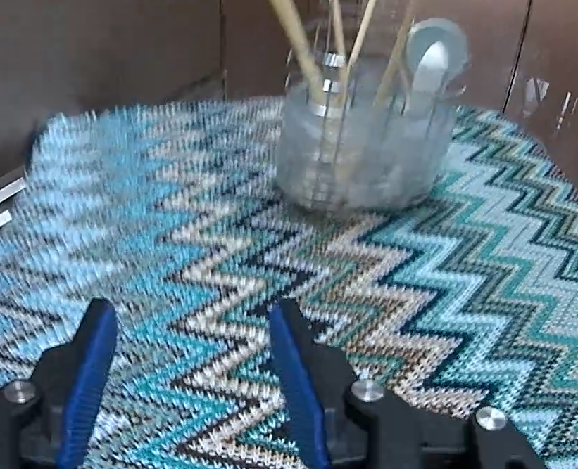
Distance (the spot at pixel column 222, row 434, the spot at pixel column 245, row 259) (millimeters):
131
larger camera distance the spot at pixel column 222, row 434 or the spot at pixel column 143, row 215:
spot at pixel column 143, row 215
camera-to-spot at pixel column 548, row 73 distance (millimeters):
880
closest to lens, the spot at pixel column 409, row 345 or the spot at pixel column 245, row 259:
spot at pixel column 409, row 345
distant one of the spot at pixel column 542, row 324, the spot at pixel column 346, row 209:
spot at pixel column 346, row 209
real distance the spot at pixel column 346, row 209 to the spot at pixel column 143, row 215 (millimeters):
164
